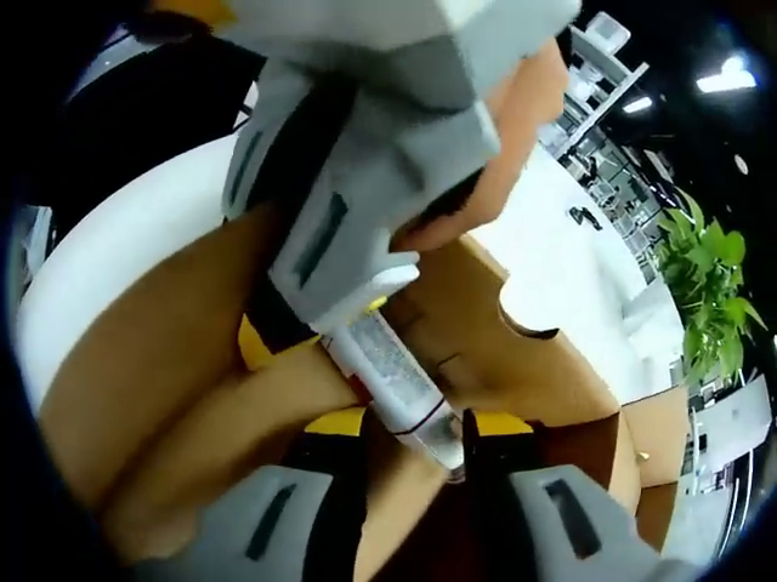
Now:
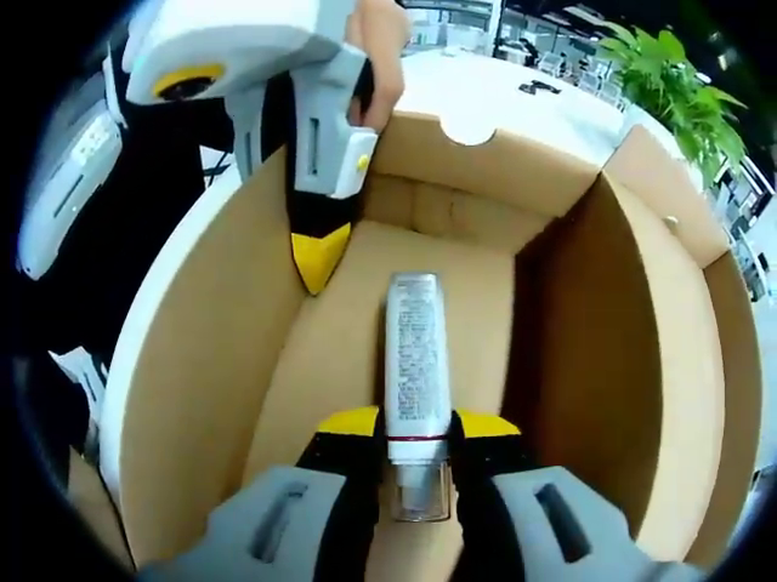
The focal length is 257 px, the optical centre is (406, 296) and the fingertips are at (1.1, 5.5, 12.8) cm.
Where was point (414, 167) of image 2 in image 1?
[432, 303]
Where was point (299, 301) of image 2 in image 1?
[228, 368]
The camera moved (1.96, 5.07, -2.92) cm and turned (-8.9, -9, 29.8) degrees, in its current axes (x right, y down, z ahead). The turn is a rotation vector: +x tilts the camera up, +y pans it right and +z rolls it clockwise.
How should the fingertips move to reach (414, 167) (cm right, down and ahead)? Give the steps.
Match in image 1: (432, 303)
Lens distortion: too large to triangulate
Estimated depth ≈ 13.3 cm
Right of the camera ≈ 0.5 cm
Down from the camera ≈ -7.3 cm
From the fingertips = (right, down, depth) - fingertips = (0.5, -7.3, 13.3) - (1.1, 5.5, 12.8) = (-0.6, -12.8, 0.5) cm
Would closing now pinch that exact spot? no
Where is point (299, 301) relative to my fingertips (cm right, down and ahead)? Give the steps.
Match in image 1: (228, 368)
Lens distortion: too large to triangulate
Estimated depth ≈ 14.7 cm
Right of the camera ≈ -6.6 cm
Down from the camera ≈ 0.3 cm
From the fingertips = (right, down, depth) - fingertips = (-6.6, 0.3, 14.7) - (1.1, 5.5, 12.8) = (-7.7, -5.2, 1.9) cm
Would closing now pinch that exact spot? no
